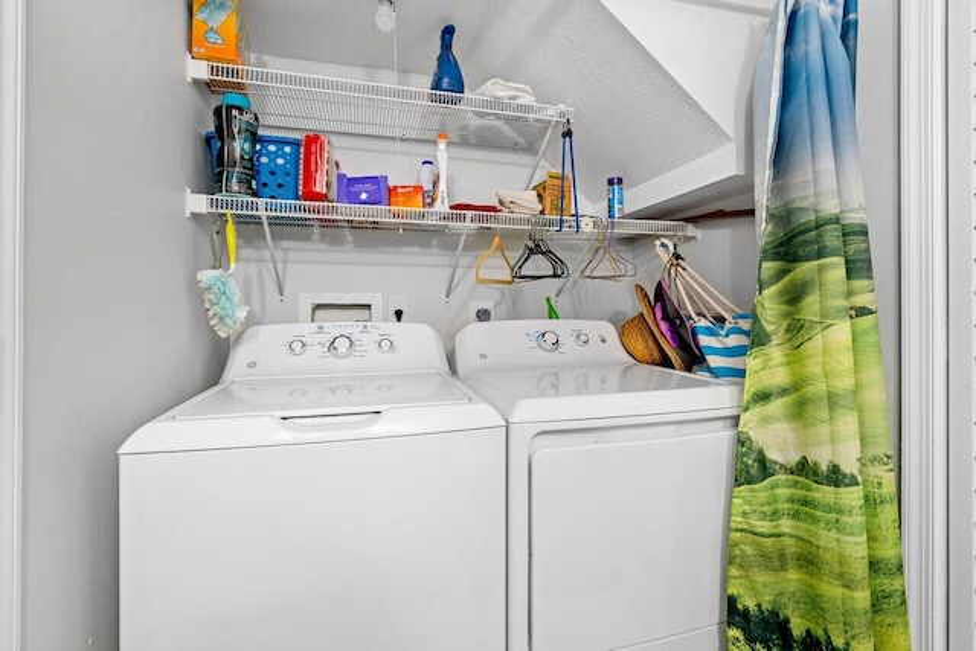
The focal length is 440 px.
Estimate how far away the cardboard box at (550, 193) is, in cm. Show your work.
Opposite edges: (552, 170), (552, 216)
Actual size ≈ 16.4 cm
Size in the image = 216 - 170 = 46 px
Distance from the camera = focal length * actual size / size in the image = 440 * 16.4 / 46 = 156.9 cm
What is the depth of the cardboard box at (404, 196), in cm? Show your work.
Opposite edges: (388, 196), (424, 196)
Actual size ≈ 11.9 cm
Size in the image = 424 - 388 = 36 px
Distance from the camera = focal length * actual size / size in the image = 440 * 11.9 / 36 = 145.4 cm
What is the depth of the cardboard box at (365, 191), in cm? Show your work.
Opposite edges: (336, 188), (388, 190)
Actual size ≈ 17.1 cm
Size in the image = sqrt((388 - 336)^2 + (190 - 188)^2) = 52 px
Distance from the camera = focal length * actual size / size in the image = 440 * 17.1 / 52 = 144.7 cm
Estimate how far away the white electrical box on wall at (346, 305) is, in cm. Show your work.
Opposite edges: (298, 307), (384, 307)
Actual size ≈ 33.6 cm
Size in the image = 384 - 298 = 86 px
Distance from the camera = focal length * actual size / size in the image = 440 * 33.6 / 86 = 171.9 cm
